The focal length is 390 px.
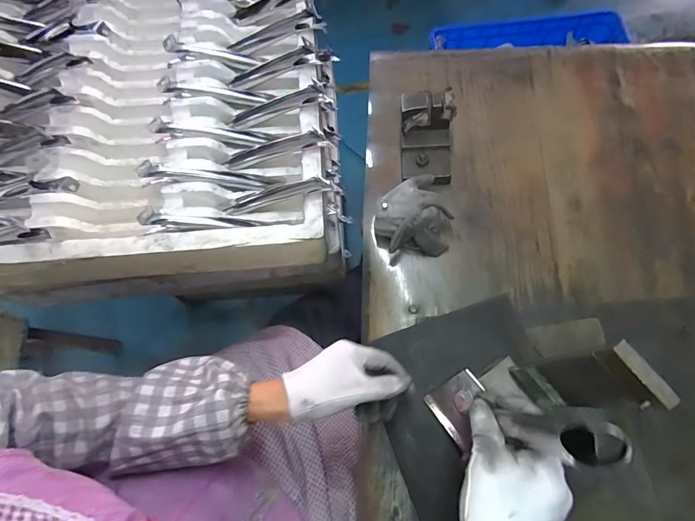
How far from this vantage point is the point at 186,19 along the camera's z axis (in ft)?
2.016

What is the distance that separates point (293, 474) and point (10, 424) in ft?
0.962

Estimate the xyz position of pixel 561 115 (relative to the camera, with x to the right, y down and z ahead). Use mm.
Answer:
(295, -201, 539)

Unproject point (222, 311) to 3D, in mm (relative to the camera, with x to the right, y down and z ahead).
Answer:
(-419, 170, 1306)

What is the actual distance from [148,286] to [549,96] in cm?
67.7

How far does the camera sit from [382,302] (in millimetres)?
475

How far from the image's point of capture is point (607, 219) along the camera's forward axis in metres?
0.486

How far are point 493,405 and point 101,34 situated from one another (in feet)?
2.458

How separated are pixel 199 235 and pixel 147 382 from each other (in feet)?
0.595

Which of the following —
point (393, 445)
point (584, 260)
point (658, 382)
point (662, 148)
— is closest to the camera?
point (658, 382)

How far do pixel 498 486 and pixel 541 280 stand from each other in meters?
0.257

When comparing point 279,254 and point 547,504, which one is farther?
point 279,254

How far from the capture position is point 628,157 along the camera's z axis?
51.2 centimetres

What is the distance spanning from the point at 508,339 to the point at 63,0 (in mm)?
838

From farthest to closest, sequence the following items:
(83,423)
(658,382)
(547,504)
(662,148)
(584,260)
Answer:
(662,148)
(584,260)
(83,423)
(547,504)
(658,382)

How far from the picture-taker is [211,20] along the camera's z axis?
0.610m

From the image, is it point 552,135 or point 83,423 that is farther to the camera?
point 552,135

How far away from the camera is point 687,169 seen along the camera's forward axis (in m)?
0.504

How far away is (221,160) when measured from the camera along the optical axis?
0.536m

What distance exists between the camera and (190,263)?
1.630 feet

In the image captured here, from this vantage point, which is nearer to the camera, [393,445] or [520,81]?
[393,445]

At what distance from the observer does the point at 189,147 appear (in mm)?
523

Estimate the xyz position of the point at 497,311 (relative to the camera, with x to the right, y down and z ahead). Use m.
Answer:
(0.172, 0.059, 0.448)
